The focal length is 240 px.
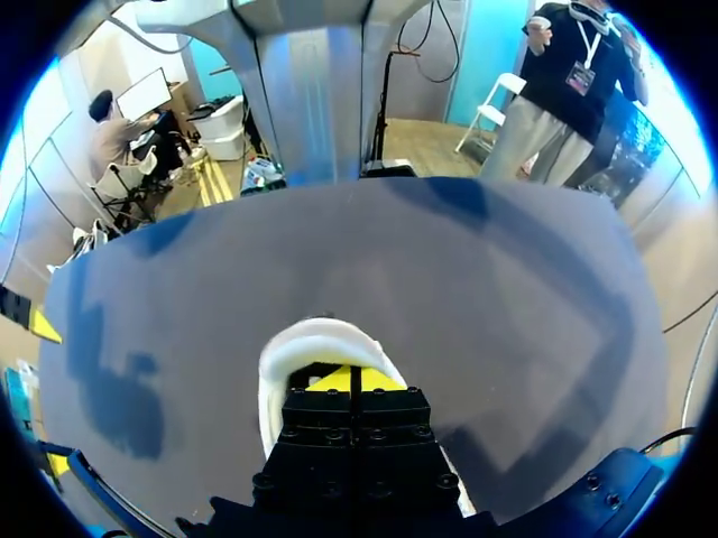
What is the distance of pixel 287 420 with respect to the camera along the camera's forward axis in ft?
0.237

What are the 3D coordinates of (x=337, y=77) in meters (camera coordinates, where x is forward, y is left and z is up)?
(0.377, 0.043, 0.422)

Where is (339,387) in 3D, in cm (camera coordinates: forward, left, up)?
(9.0, 0.7, -4.7)

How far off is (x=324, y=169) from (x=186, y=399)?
59.6 centimetres

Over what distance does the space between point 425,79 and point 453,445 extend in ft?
7.559

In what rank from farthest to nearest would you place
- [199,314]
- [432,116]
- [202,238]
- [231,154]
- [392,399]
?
[432,116] → [231,154] → [202,238] → [199,314] → [392,399]

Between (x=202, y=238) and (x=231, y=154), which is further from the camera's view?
(x=231, y=154)

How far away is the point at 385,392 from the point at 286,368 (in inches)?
1.83

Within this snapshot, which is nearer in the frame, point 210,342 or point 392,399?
point 392,399

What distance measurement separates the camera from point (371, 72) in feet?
1.379

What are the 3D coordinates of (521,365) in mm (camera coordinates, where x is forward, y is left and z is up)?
(188, -168, -94)

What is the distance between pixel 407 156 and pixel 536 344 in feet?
5.370

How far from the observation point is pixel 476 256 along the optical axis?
24.7 centimetres

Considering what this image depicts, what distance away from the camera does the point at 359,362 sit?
0.102m

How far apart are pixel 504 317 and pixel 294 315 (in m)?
0.213

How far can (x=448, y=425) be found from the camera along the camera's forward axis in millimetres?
167

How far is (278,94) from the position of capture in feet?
1.329

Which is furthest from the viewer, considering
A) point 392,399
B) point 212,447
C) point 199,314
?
point 199,314

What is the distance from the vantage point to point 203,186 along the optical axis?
1.437 meters

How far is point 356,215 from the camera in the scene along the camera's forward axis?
271 mm

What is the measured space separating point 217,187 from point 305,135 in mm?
1309

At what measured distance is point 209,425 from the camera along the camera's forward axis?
160mm
